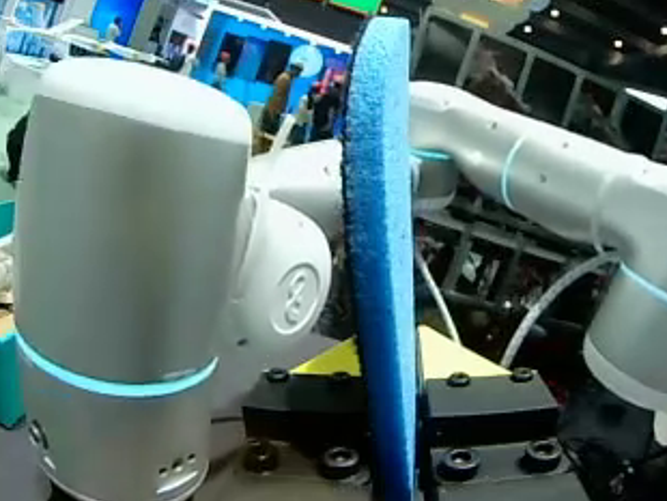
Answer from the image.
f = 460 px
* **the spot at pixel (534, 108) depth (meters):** 2.06
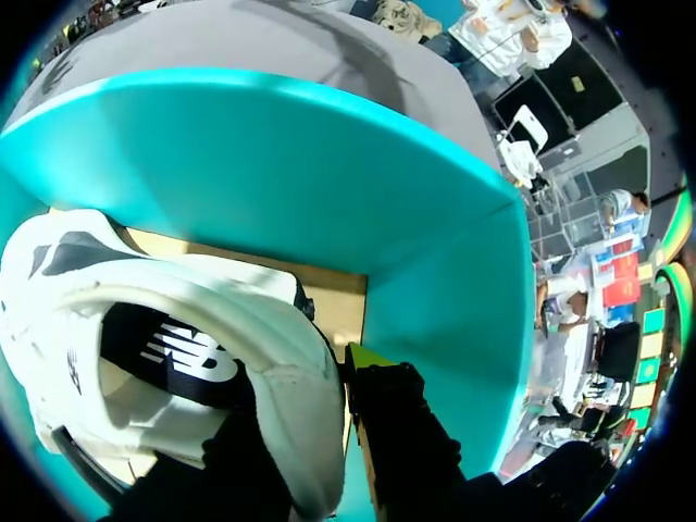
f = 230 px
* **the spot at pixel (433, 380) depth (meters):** 0.10
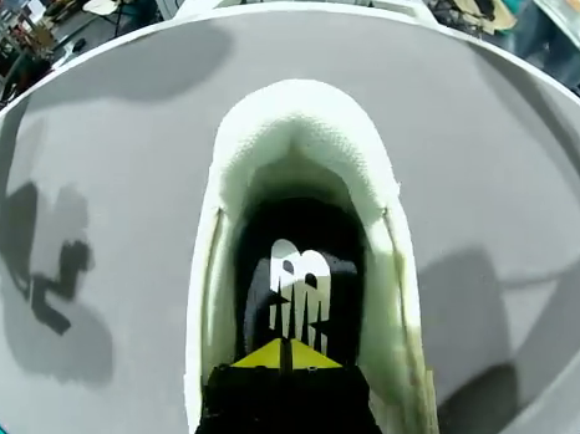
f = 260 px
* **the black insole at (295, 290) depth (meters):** 0.12
